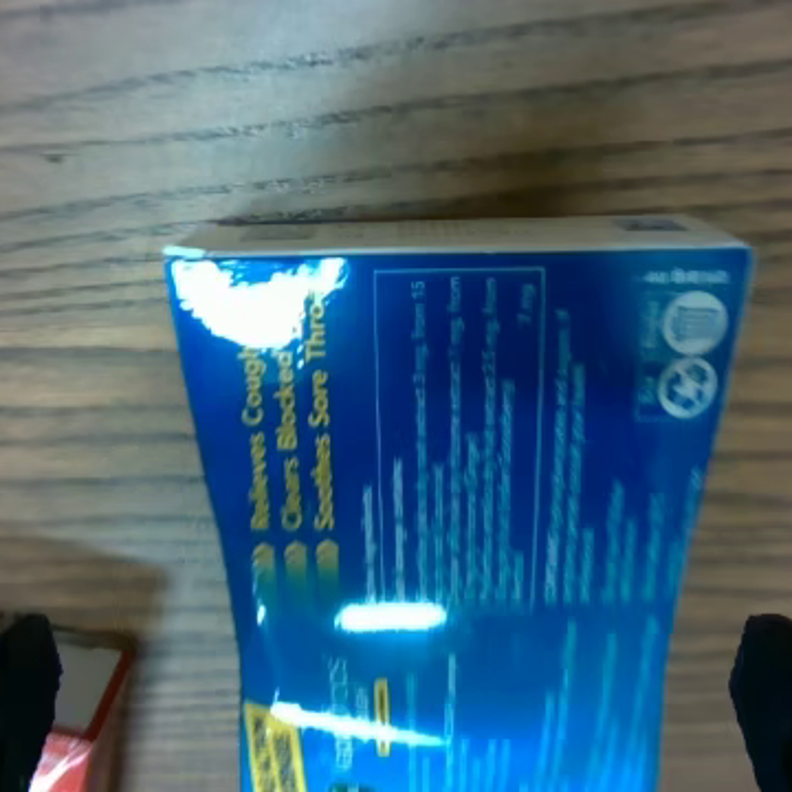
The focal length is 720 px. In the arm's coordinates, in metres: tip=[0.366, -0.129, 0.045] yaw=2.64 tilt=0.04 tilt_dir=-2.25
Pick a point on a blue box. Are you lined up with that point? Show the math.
Blue box: pixel (458, 375)
Where the gripper would land: (383, 575)
Offset right in the picture ≈ 0.011 m
Offset up in the picture ≈ 0.032 m
Picture right, in the arm's axes = (cos(yaw), sin(yaw)) = (cos(2.64), sin(2.64)) = (-0.877, 0.481)
Picture up, in the arm's axes = (-sin(yaw), cos(yaw)) = (-0.481, -0.877)
Move = offset right * picture right + offset up * picture up = 0.011 * (-0.877, 0.481) + 0.032 * (-0.481, -0.877) = (-0.025, -0.023) m
New position = tip + move = (0.366, -0.129) + (-0.025, -0.023) = (0.341, -0.152) m
Length of the move = sqrt((-0.025)^2 + (-0.023)^2) = 0.034 m
Lined up (within 0.02 m)? 0.034 >= 0.02, so no
